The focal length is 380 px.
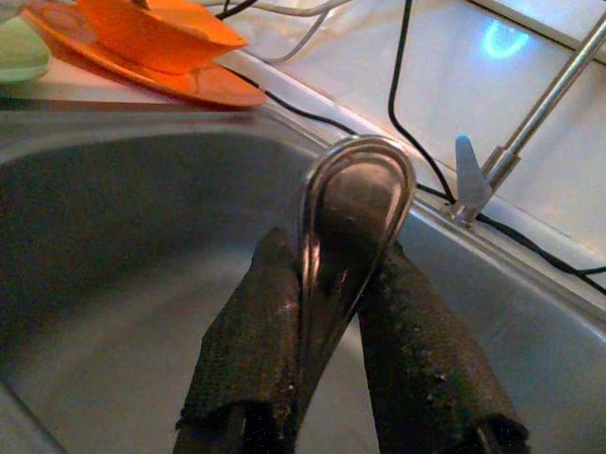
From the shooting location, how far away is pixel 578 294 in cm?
39.0

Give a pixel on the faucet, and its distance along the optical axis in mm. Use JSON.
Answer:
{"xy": [529, 122], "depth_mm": 357}

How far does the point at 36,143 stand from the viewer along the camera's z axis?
0.191 metres

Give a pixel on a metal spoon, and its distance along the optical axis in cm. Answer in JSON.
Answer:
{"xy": [355, 203], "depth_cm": 8.2}

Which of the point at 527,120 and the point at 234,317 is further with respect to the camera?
the point at 527,120

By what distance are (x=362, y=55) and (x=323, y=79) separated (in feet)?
0.186

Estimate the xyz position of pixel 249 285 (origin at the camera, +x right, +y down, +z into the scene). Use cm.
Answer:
(-1.0, 1.2, 7.1)

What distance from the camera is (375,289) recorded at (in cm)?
7.8

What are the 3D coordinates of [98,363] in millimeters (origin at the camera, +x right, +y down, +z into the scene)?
(-158, 108, 289)

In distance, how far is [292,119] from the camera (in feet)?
1.496

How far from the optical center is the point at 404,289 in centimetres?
7.2

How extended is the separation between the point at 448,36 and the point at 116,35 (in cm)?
33.6

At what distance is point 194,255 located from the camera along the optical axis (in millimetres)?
392

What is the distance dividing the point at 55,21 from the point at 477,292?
464mm

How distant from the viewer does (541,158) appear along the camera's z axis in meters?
0.413

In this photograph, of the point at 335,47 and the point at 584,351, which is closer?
the point at 584,351

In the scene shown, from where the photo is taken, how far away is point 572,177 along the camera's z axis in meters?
0.407

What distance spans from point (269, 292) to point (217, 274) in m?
0.354

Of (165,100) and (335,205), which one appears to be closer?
(335,205)
